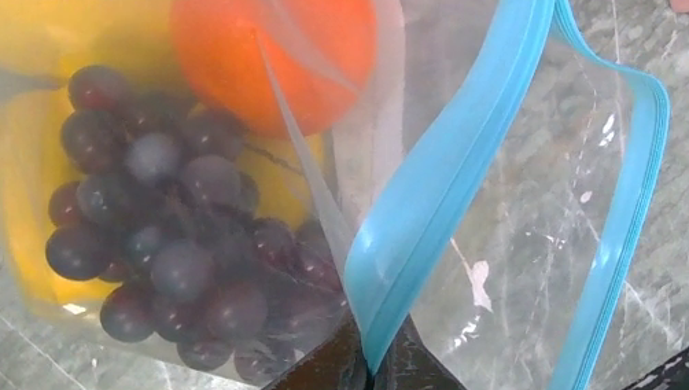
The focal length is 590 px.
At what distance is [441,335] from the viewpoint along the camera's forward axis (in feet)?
1.143

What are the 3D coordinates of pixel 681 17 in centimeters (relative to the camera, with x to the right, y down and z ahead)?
(19.8, -10.5, 33.5)

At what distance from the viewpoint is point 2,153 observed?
0.996ft

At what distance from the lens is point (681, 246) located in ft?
1.177

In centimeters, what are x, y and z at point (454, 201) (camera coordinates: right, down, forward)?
(1.9, 0.1, 10.2)

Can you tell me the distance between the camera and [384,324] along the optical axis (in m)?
0.099

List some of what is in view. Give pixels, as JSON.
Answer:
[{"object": "orange ball", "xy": [273, 28]}]

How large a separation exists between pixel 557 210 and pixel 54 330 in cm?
28.7

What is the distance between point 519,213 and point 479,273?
0.043 meters

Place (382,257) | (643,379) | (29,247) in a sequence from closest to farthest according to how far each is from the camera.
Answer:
(382,257) < (29,247) < (643,379)

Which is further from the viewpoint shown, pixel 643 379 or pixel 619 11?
pixel 643 379

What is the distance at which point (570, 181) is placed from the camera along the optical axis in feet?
1.125

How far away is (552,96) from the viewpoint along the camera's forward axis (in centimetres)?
33.3

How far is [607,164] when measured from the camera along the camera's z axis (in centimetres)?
34.4

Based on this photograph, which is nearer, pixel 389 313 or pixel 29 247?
pixel 389 313

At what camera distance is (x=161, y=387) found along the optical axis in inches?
13.15

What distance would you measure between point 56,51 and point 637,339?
36.7 cm

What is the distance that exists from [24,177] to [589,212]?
30.6cm
